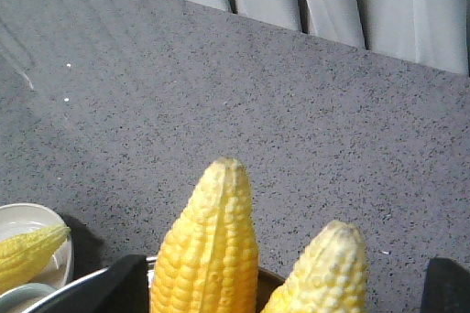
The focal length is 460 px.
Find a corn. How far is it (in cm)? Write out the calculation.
Location: (205, 274)
Edges: (154, 278), (254, 301)
Apparent span = sqrt((254 - 154)^2 + (301 - 278)^2) = 103 px
Actual span: about 3.6 cm
Distance = focal length * actual span / apparent span = 460 * 3.6 / 103 = 16.1 cm
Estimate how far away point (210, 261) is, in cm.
15.1
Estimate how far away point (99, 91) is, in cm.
55.7
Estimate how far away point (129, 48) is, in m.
0.60
